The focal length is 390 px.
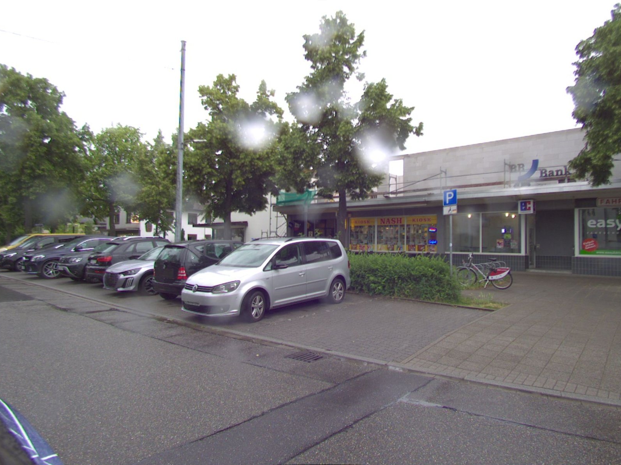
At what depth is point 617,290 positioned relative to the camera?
11685 millimetres

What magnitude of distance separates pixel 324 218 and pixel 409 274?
16124 millimetres

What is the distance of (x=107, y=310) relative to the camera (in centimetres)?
947

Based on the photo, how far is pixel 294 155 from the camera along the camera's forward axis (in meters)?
15.9

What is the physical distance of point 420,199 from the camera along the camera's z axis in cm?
2006

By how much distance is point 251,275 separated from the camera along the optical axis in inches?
301

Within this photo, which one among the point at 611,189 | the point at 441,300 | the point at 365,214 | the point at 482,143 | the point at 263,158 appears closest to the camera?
the point at 441,300

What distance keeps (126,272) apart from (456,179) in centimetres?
1601

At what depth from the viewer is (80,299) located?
11.4 m

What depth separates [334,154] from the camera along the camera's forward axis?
54.1 feet

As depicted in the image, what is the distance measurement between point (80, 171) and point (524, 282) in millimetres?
30340

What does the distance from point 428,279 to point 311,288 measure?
10.7ft

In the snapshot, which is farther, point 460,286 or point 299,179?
point 299,179

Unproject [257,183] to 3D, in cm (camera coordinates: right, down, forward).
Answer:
(-326, -297, 2405)

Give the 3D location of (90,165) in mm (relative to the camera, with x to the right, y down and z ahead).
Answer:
(-18312, -5437, 32952)

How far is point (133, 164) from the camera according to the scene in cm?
3566

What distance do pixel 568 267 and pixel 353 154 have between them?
1174cm

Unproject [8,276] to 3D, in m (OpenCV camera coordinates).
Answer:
(-14.18, 2.03, 18.74)

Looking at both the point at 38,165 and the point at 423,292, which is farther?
the point at 38,165

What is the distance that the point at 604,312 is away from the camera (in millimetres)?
8134

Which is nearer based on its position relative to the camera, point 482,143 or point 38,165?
point 482,143

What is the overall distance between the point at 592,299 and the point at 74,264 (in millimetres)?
16464

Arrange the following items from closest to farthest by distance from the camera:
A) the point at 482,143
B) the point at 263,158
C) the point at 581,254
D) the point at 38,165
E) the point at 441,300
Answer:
1. the point at 441,300
2. the point at 581,254
3. the point at 482,143
4. the point at 263,158
5. the point at 38,165
